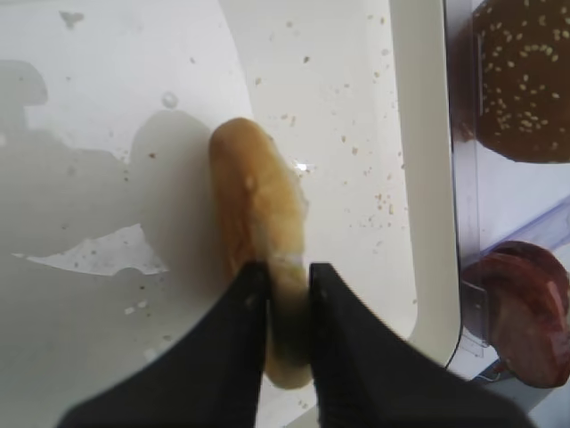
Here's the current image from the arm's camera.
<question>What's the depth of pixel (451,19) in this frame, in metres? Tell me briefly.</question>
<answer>Looking through the camera, pixel (451,19) is about 0.198 m away.</answer>
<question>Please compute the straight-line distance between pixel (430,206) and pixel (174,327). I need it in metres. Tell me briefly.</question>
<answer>Measured point to point, pixel (430,206) and pixel (174,327) are 0.143 m apart.</answer>
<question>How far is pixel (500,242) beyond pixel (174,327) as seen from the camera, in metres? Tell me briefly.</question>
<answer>Pixel (500,242) sits deeper in the scene than pixel (174,327), by 0.120 m.</answer>
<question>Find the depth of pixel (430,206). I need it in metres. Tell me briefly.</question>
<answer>Pixel (430,206) sits 0.235 m from the camera.</answer>
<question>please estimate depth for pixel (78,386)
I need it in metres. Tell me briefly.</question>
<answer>The distance from the camera to pixel (78,386) is 0.164 m.</answer>
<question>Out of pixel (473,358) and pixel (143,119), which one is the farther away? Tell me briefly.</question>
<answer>Out of pixel (473,358) and pixel (143,119), the one further from the camera is pixel (473,358).</answer>
